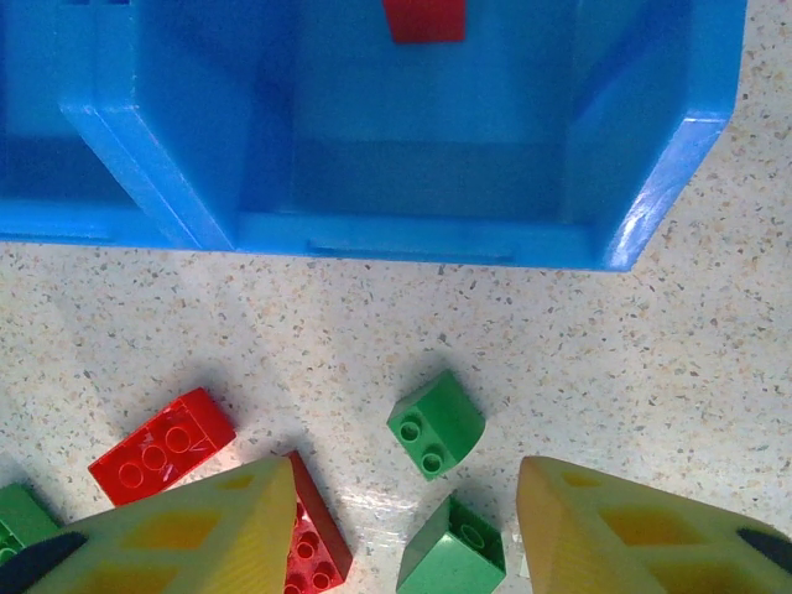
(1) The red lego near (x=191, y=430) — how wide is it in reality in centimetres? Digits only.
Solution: 3.0
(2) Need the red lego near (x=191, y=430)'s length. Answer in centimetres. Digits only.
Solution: 6.8
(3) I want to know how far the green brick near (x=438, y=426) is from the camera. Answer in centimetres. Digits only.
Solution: 20.5
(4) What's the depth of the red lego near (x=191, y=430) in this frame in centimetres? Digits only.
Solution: 22.7
